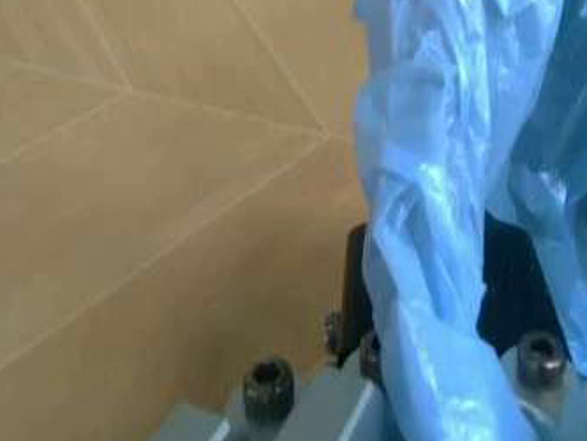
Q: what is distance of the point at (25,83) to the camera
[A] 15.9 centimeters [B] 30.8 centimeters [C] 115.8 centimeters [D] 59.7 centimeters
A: D
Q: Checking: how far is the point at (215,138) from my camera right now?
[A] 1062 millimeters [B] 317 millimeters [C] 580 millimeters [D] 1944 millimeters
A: C
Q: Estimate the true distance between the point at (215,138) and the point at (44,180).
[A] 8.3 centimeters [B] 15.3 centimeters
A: B
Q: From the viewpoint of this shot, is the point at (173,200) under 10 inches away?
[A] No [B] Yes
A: A
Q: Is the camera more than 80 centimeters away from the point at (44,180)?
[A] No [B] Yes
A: A
